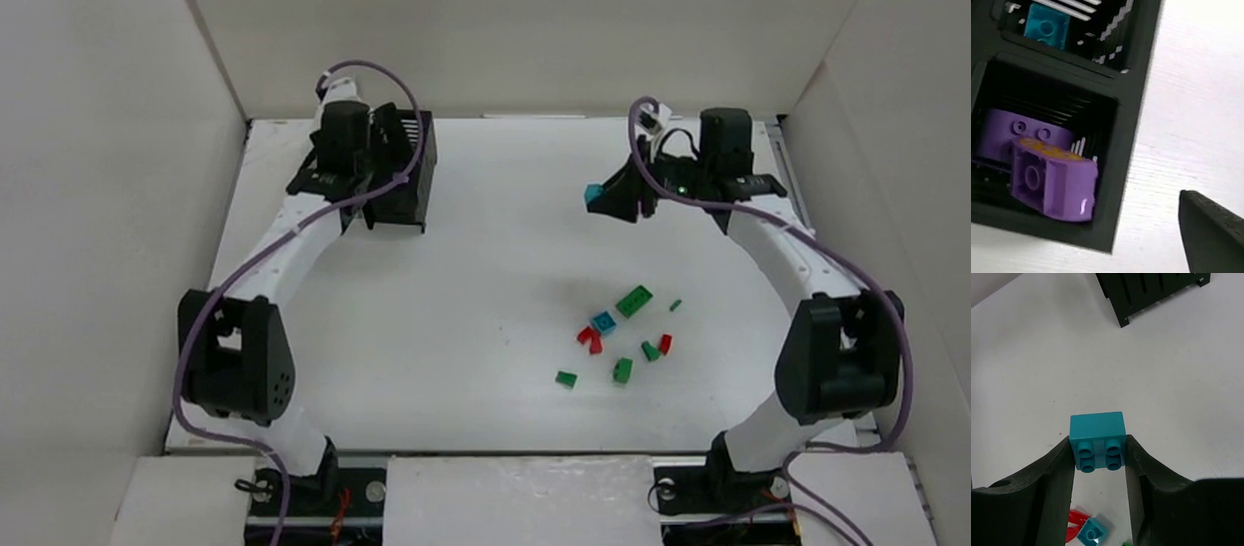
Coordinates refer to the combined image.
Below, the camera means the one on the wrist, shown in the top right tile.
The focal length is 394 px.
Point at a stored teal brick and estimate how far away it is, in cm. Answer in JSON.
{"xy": [1043, 27], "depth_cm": 31.1}
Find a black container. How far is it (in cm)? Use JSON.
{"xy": [1137, 101], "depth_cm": 22.8}
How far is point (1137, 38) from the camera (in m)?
0.23
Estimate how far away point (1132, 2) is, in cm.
24.9
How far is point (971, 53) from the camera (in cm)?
20.4
